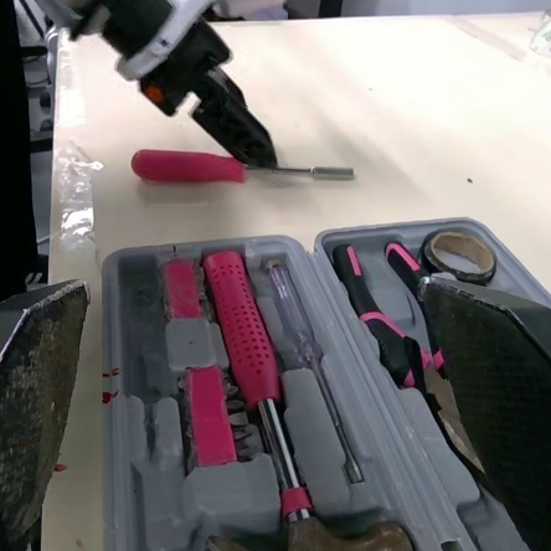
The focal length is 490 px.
Let's figure out how wide the pink perforated grip at 253,365 is. Use centimetres. Reply in plain English.
Answer:
roughly 2.1 centimetres
Tell me the distance from the viewpoint to the pink perforated grip at 253,365. Use centimetres. Reply in plain English.
Answer:
22.9 centimetres or so.
